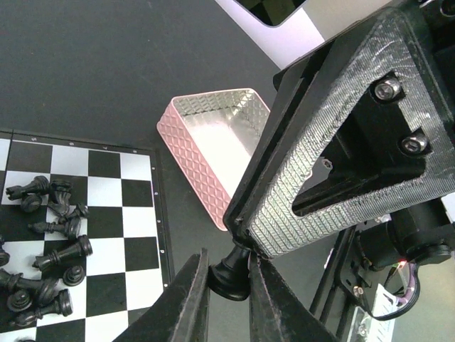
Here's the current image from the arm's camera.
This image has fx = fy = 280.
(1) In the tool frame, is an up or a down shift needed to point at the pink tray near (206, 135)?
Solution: down
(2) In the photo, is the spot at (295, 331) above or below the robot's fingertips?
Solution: below
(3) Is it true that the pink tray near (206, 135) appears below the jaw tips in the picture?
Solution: no
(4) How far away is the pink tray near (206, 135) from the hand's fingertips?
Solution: approx. 32.8 cm
